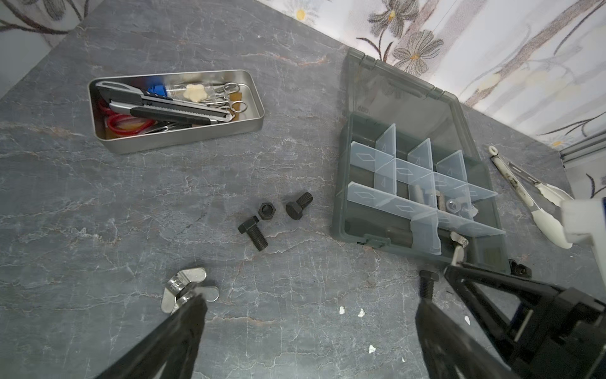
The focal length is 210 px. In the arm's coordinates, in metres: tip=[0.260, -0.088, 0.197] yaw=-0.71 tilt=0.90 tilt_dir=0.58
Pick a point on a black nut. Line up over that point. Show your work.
Black nut: pixel (266, 209)
Spot straight below the gripper: (257, 291)
Error right in the image ≈ 0.004 m
Error up in the image ≈ 0.095 m
Image right, in the arm's axes = (cos(yaw), sin(yaw)) = (cos(-0.71), sin(-0.71)) = (0.758, -0.652)
Image up, in the arm's axes = (-sin(yaw), cos(yaw)) = (0.652, 0.758)
Move = error right · image right + error up · image up = 0.004 · (0.758, -0.652) + 0.095 · (0.652, 0.758) = (0.065, 0.069) m
Target = tip + move = (0.260, -0.088) + (0.065, 0.069) = (0.325, -0.019) m
Distance to move = √(0.065² + 0.069²) = 0.095 m
Lined up already (within 0.02 m)? 0.095 ≥ 0.02, so no
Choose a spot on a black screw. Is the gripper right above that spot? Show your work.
Black screw: pixel (295, 207)
Spot straight below the gripper: (257, 291)
Error right in the image ≈ 0.041 m
Error up in the image ≈ 0.097 m
Image right, in the arm's axes = (cos(yaw), sin(yaw)) = (cos(-0.71), sin(-0.71)) = (0.758, -0.652)
Image up, in the arm's axes = (-sin(yaw), cos(yaw)) = (0.652, 0.758)
Move = error right · image right + error up · image up = 0.041 · (0.758, -0.652) + 0.097 · (0.652, 0.758) = (0.094, 0.047) m
Target = tip + move = (0.260, -0.088) + (0.094, 0.047) = (0.354, -0.041) m
Distance to move = √(0.094² + 0.047²) = 0.105 m
Lined up (within 0.02 m)? 0.105 ≥ 0.02, so no
